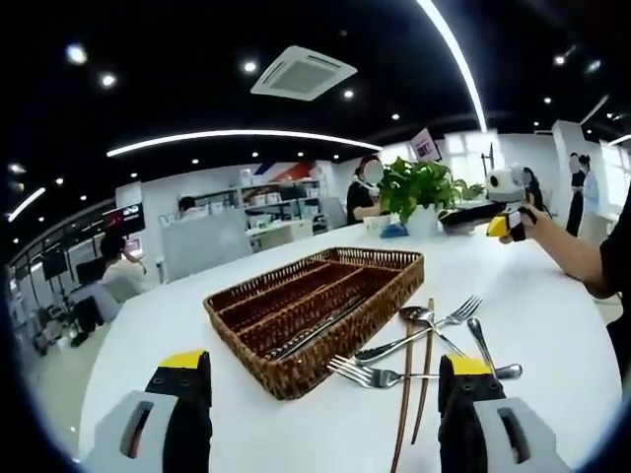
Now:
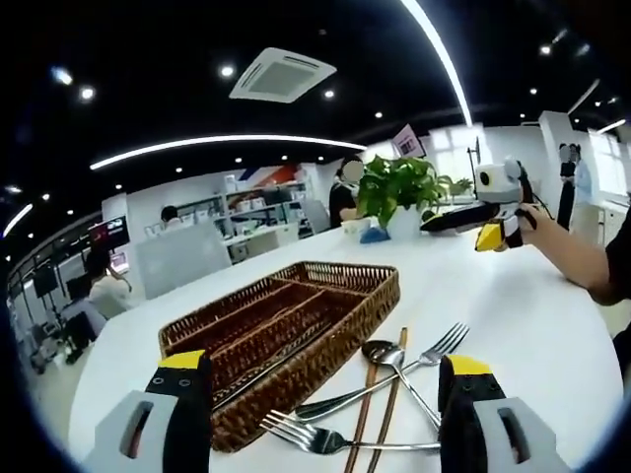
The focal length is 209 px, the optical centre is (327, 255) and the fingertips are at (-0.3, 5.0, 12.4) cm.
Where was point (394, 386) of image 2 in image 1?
[429, 336]
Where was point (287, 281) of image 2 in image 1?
[326, 261]
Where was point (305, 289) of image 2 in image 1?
[343, 268]
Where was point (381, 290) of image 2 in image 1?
[411, 268]
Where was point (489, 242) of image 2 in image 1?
[497, 231]
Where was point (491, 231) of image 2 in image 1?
[498, 222]
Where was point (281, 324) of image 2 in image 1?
[327, 294]
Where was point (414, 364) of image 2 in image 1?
[442, 321]
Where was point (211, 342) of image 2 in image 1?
[260, 310]
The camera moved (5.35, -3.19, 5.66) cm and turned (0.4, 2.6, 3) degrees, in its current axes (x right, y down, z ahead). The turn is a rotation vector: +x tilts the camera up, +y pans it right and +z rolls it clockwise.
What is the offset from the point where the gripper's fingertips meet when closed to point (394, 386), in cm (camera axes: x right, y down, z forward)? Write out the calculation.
Same point in image 1: (429, 336)
Lens distortion: too large to triangulate
Depth by eye ≈ 16.1 cm
Right of the camera ≈ 6.4 cm
Down from the camera ≈ 12.3 cm
From the fingertips = (right, down, depth) − fingertips = (6.4, 12.3, 16.1) − (-0.3, 5.0, 12.4) = (6.7, 7.3, 3.7) cm
Between the fingers? no
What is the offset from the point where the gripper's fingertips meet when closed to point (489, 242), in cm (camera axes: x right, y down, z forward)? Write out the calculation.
Same point in image 1: (497, 231)
Lens distortion: too large to triangulate
Depth by eye ≈ 17.4 cm
Right of the camera ≈ 17.5 cm
Down from the camera ≈ -1.4 cm
From the fingertips = (right, down, depth) − fingertips = (17.5, -1.4, 17.4) − (-0.3, 5.0, 12.4) = (17.8, -6.4, 5.0) cm
Between the fingers? no
